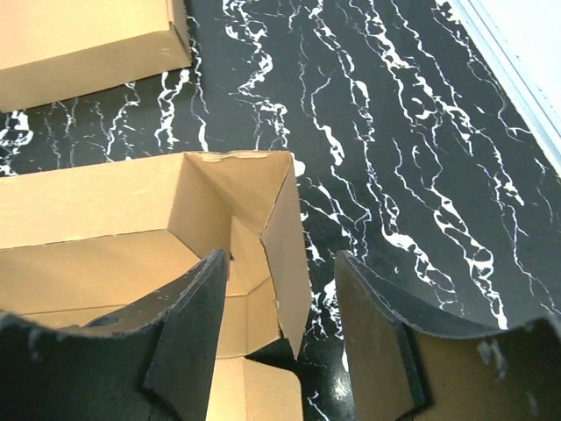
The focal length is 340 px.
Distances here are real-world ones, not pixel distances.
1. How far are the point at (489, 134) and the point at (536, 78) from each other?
9.3 cm
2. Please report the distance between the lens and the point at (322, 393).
30.5 cm
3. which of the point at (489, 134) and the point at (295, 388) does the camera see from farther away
the point at (489, 134)
